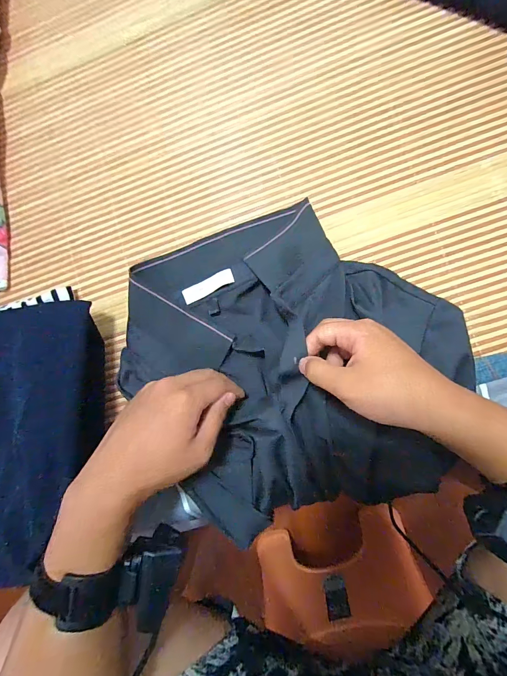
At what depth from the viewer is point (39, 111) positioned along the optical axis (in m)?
0.39

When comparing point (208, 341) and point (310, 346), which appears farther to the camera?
point (208, 341)

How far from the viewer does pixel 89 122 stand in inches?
15.27

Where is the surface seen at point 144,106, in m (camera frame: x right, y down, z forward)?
(-0.130, -0.275, 0.388)

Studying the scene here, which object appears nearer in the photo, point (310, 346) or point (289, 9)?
point (310, 346)

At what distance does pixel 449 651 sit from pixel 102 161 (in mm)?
673

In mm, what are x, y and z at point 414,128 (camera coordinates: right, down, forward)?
(169, -220, 343)

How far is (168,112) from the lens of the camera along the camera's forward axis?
389 millimetres

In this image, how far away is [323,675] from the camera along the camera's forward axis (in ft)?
1.29

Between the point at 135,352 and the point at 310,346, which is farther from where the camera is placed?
the point at 135,352

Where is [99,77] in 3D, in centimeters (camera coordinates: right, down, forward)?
(-18.5, -31.3, 39.3)

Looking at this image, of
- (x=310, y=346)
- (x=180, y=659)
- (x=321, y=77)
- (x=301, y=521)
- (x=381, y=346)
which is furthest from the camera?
(x=301, y=521)

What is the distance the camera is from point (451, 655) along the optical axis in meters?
0.35

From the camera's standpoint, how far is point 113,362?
1.175 ft

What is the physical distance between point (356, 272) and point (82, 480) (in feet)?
0.97

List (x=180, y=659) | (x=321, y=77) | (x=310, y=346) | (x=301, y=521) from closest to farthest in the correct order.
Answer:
(x=310, y=346) < (x=180, y=659) < (x=321, y=77) < (x=301, y=521)

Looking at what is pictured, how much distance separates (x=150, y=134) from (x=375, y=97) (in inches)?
10.09

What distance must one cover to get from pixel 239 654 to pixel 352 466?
10.11 inches

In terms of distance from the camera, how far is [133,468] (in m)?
0.24

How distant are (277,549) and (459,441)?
0.62m

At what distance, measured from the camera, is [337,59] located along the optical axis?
1.185ft

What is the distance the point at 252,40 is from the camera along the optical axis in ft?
1.25

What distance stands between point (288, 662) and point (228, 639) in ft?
0.28
